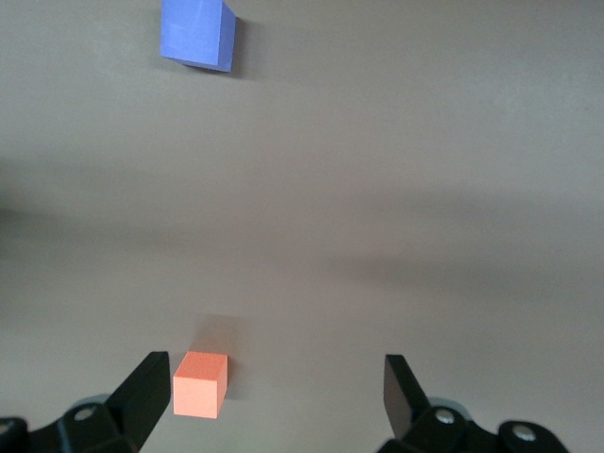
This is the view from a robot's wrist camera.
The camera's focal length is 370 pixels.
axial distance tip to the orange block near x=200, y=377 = 31 centimeters
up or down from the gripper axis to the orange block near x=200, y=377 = Down
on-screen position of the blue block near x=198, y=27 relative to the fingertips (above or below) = Above
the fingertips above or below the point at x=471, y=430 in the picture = Above
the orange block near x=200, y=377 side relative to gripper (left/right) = Left
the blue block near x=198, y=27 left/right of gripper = Left
